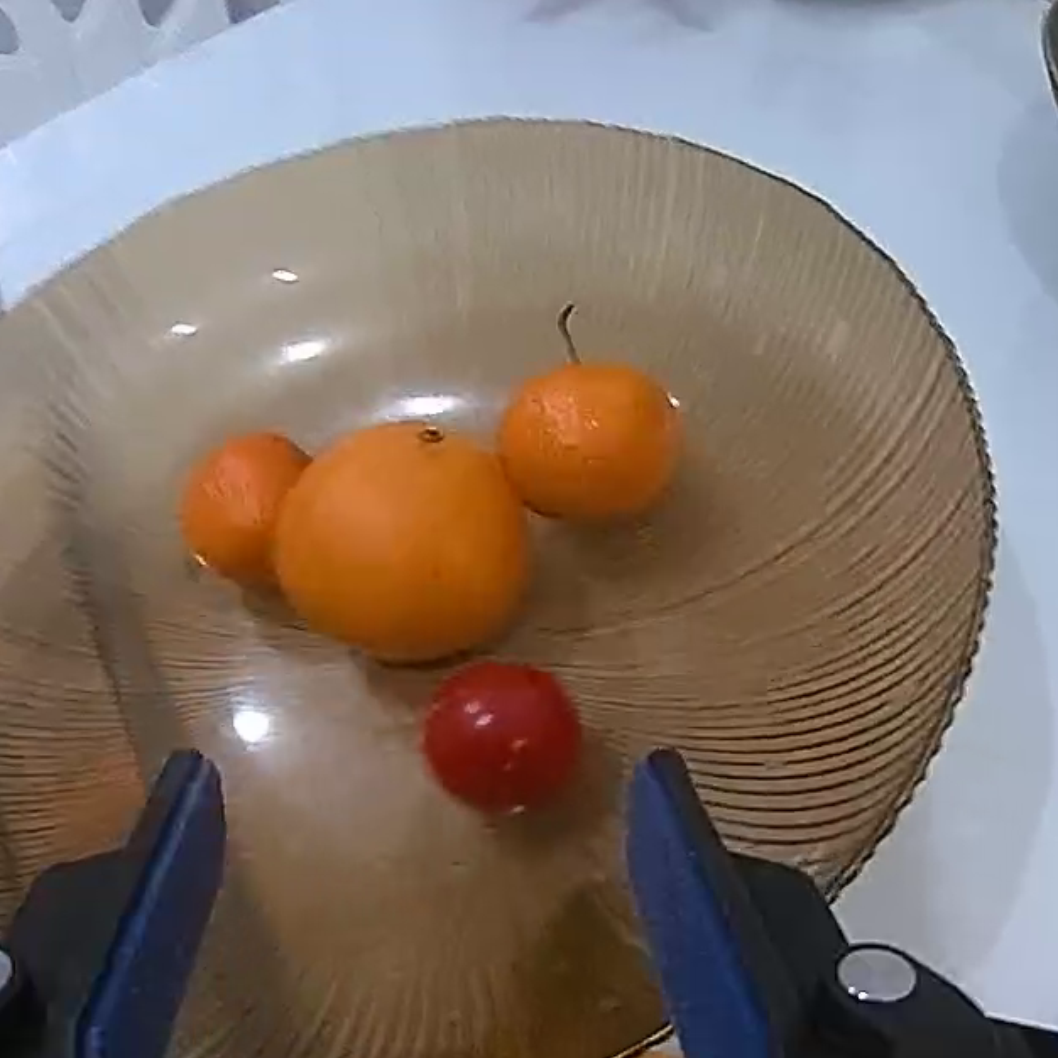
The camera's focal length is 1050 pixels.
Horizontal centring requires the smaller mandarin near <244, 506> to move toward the right.
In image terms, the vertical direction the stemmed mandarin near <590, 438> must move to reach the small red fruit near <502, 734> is down.
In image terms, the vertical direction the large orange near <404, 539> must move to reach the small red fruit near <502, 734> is down.
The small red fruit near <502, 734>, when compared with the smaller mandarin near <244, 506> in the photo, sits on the right.
